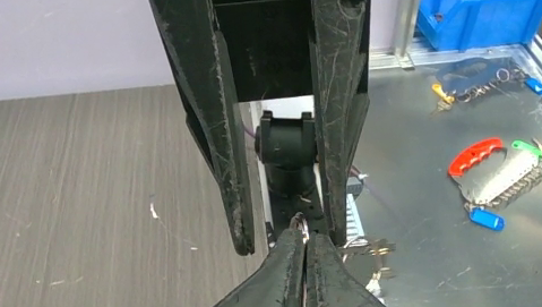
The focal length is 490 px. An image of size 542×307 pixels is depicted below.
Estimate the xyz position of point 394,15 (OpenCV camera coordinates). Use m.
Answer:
(0.225, -0.250, 0.885)

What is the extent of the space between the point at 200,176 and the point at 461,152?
1.321 feet

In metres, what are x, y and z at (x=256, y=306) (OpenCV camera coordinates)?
(-0.002, 0.027, 0.085)

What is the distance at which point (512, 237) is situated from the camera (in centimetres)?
63.1

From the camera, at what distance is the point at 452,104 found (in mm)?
824

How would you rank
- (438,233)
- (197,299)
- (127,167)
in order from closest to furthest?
1. (197,299)
2. (438,233)
3. (127,167)

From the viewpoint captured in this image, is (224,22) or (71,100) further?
(71,100)

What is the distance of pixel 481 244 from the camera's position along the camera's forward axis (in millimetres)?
626

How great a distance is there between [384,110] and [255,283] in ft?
2.487

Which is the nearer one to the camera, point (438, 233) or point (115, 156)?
point (438, 233)

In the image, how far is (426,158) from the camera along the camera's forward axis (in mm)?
739

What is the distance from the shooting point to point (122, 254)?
0.648 meters

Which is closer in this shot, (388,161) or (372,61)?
(388,161)

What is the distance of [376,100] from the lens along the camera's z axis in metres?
0.843

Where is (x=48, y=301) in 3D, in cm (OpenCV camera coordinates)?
(-27.0, 18.1, 60.5)

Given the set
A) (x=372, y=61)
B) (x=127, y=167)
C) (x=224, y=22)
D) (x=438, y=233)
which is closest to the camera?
(x=224, y=22)

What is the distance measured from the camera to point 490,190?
68.3 cm

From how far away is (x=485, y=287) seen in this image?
0.582 metres

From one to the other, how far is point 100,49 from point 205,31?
767mm

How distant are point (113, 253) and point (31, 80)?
410 mm

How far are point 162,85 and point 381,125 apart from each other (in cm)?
39.4

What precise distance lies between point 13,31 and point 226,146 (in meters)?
0.800

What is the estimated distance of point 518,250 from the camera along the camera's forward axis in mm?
616
